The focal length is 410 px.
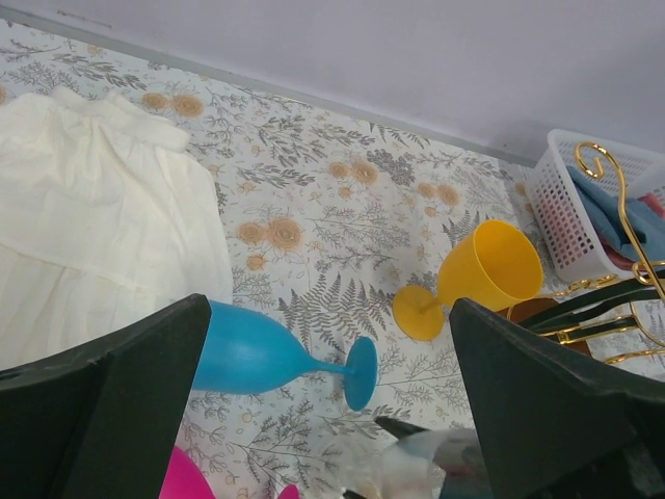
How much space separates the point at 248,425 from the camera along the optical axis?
0.390 metres

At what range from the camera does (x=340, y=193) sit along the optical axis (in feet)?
1.843

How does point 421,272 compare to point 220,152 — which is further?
point 421,272

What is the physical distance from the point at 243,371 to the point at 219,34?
0.460 meters

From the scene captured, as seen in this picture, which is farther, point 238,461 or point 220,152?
point 220,152

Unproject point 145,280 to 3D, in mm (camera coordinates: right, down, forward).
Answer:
(-180, 24, 384)

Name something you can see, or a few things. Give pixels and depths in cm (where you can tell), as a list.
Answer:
- white cloth (95, 239): 36.6 cm
- blue glass (255, 355)

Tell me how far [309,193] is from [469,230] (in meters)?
0.259

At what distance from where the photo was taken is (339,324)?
1.550 ft

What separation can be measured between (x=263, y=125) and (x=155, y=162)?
19.4 centimetres

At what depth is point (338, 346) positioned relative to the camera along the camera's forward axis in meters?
0.460

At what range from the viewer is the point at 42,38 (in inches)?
19.55

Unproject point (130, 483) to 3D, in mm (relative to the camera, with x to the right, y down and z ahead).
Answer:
(-49, 54, 95)

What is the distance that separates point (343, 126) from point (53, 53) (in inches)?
15.26

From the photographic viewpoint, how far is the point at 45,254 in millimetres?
343

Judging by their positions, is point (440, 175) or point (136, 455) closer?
point (136, 455)

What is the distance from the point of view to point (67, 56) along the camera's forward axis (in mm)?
498

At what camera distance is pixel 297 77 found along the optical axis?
614mm
